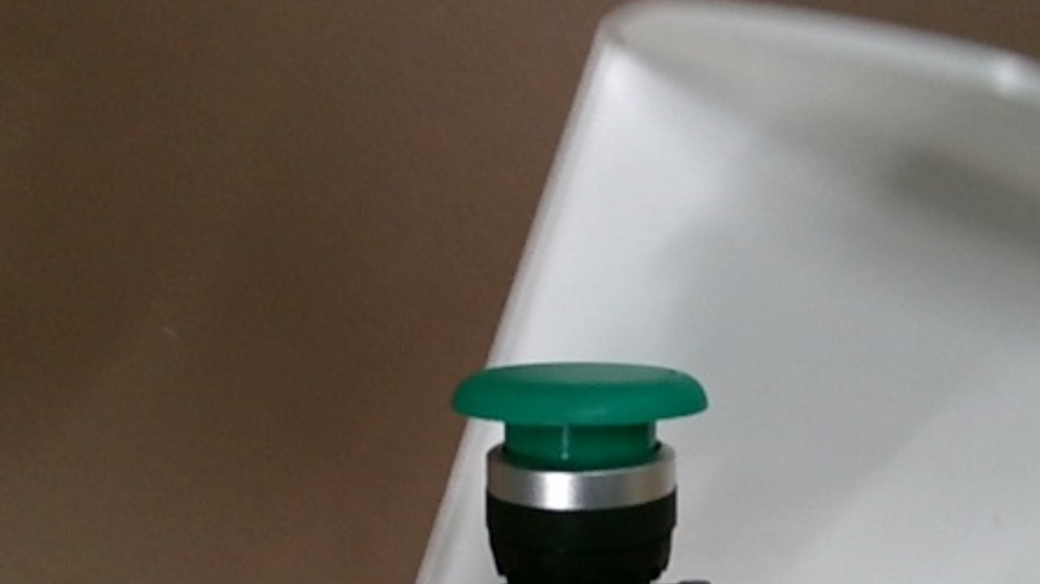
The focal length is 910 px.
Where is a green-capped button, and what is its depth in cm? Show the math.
Location: (573, 414)
Endpoints: (470, 416), (678, 416)
Size in the image = 678 − 470 = 208 px
Physical size ≈ 2.9 cm
Depth = focal length × physical size / size in the image = 910 × 2.9 / 208 = 12.7 cm
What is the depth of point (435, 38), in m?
0.285
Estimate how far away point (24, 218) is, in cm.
28.2
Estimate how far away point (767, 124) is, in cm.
21.2
